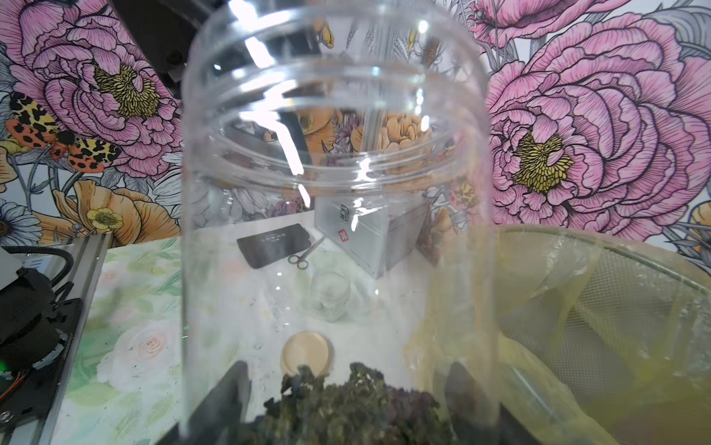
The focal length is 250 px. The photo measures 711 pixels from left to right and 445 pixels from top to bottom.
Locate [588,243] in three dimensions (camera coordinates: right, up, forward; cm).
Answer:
(26.6, -1.1, 27.6)

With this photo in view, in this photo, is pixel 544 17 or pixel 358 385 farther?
pixel 544 17

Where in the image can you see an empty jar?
[331, 297]

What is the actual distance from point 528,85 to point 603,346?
1.267ft

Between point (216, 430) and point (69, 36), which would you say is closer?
point (216, 430)

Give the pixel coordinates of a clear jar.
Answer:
(335, 193)

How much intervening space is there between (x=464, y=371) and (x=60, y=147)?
763 mm

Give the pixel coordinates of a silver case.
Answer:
[370, 238]

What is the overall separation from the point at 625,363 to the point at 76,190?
0.94 metres

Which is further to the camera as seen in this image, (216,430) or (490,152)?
(490,152)

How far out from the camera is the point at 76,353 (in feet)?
1.25

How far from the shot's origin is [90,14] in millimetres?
420

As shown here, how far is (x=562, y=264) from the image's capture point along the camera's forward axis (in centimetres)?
28.0

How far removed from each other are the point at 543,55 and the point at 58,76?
82.4 centimetres

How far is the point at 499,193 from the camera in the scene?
0.50m

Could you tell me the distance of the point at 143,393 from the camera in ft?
1.15

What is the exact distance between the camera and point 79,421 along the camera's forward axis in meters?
0.32

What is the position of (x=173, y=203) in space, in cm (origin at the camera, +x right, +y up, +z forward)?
(-44.1, 6.8, 62.4)

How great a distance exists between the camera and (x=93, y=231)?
0.57 meters

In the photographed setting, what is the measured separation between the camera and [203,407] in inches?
2.73
